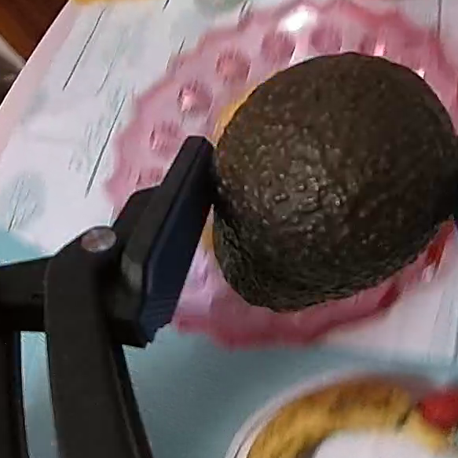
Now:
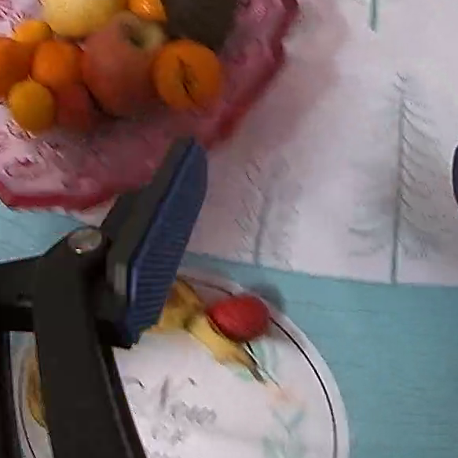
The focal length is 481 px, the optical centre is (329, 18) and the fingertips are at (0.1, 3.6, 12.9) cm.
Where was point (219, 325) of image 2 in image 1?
[429, 417]
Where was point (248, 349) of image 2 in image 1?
[456, 435]
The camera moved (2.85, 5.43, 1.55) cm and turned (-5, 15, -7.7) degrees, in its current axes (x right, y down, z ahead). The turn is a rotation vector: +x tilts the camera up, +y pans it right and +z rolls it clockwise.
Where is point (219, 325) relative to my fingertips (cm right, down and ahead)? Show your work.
Same point in image 1: (429, 417)
Lens distortion: too large to triangulate
Depth by eye ≈ 20.1 cm
Right of the camera ≈ -5.5 cm
Down from the camera ≈ 15.4 cm
From the fingertips = (right, down, depth) - fingertips = (-5.5, 15.4, 20.1) - (0.1, 3.6, 12.9) = (-5.6, 11.8, 7.2) cm
If I closed now, would that point be between the fingertips? no
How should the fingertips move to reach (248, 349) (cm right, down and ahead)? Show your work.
Same point in image 1: (456, 435)
Lens distortion: too large to triangulate
Depth by eye ≈ 21.0 cm
Right of the camera ≈ -4.3 cm
Down from the camera ≈ 17.7 cm
From the fingertips = (right, down, depth) - fingertips = (-4.3, 17.7, 21.0) - (0.1, 3.6, 12.9) = (-4.4, 14.1, 8.1) cm
If I closed now, would that point be between the fingertips? no
